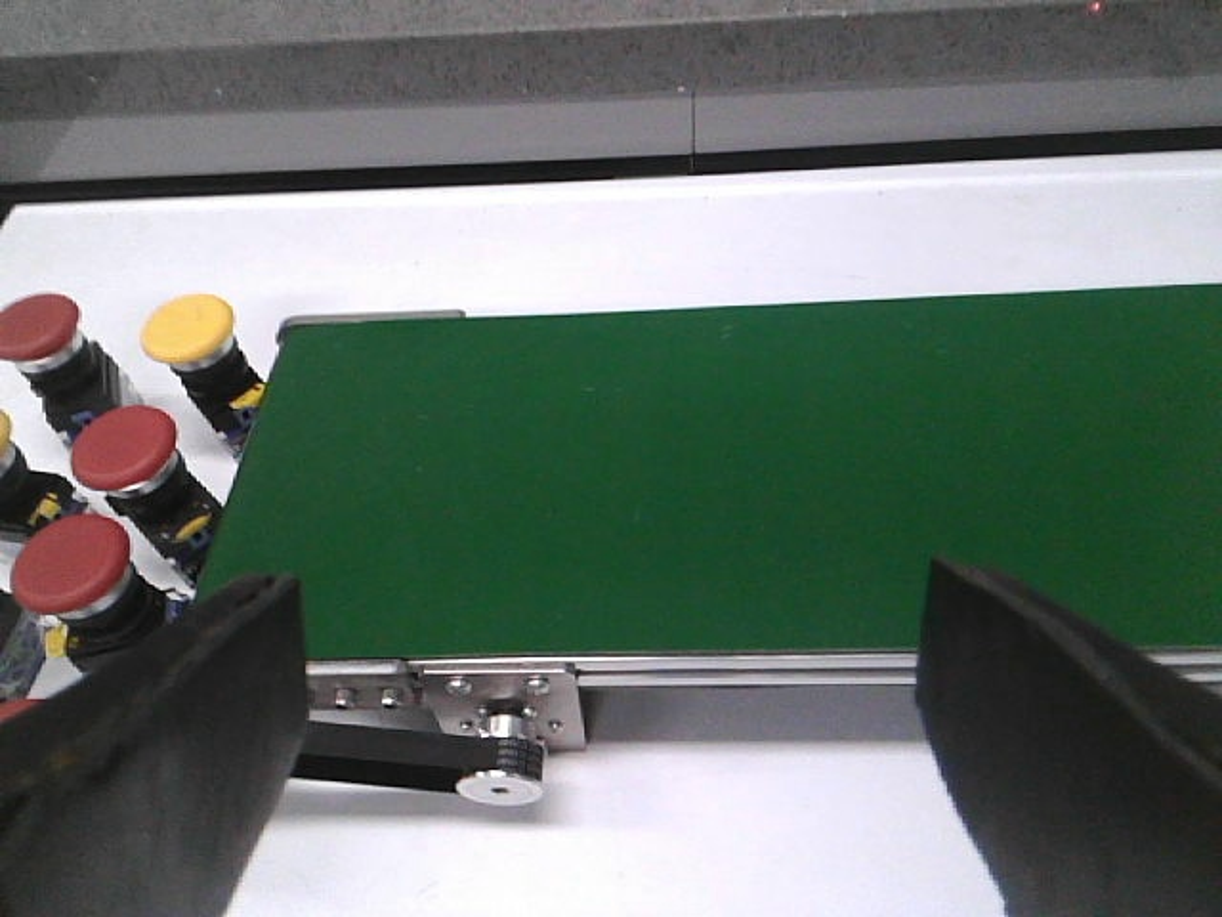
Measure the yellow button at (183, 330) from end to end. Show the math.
Actual size ≈ 3.6 cm
Endpoints: (143, 340), (232, 318)
Size in pixels = sqrt((232 - 143)^2 + (340 - 318)^2) = 92 px
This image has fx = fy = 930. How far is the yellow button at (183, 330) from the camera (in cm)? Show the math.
Distance = focal length * actual size / size in pixels = 930 * 3.6 / 92 = 36.4 cm
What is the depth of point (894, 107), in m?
0.510
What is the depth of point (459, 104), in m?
0.511
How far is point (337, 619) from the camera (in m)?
0.301
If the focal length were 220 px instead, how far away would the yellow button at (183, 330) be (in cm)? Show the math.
Distance = focal length * actual size / size in pixels = 220 * 3.6 / 92 = 8.6 cm
